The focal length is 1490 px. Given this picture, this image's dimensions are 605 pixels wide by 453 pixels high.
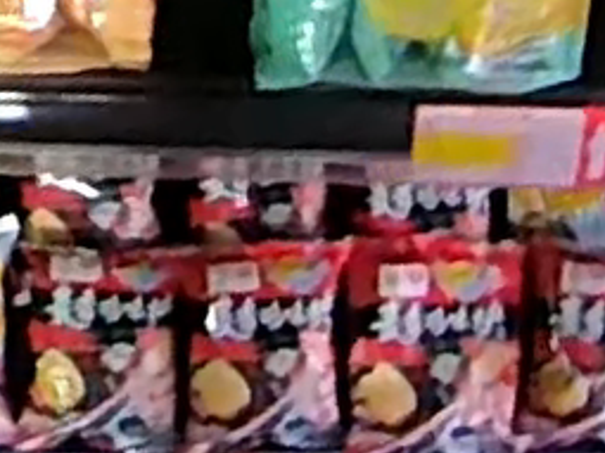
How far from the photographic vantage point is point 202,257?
1.149 metres

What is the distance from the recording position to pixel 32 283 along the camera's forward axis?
3.748 feet

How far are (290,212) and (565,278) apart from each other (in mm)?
220

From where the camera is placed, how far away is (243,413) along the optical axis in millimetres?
1145

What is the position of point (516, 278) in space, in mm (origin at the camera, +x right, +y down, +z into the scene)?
(166, 41, 1180)

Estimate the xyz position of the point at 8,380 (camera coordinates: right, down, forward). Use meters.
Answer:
(-0.229, 0.120, 1.144)

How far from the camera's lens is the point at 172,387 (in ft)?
3.764

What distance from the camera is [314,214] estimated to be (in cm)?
117.5

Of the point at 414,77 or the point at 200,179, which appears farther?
the point at 200,179

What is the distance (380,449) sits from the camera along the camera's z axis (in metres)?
1.185

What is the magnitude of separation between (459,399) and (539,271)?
0.390 feet

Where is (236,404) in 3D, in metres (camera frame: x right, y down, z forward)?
(-0.051, 0.137, 1.144)

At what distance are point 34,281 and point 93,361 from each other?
0.079 meters

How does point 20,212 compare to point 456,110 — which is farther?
point 20,212

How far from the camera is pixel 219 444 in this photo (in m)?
1.162

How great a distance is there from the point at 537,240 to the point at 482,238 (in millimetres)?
43

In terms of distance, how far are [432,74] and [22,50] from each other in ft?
0.571

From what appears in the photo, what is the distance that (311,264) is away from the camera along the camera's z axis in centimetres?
114.8

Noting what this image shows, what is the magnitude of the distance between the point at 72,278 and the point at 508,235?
1.150ft

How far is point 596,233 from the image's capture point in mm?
1204

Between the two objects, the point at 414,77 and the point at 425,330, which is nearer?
the point at 414,77
